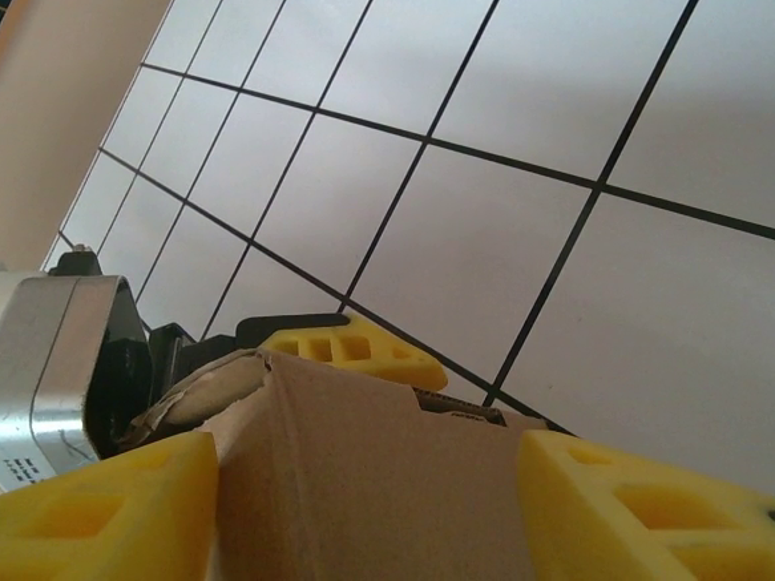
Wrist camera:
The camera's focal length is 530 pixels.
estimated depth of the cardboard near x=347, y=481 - 9.3 cm
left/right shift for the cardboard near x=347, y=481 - Left 0.4 cm
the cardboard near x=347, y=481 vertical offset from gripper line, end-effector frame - Down 0.3 cm
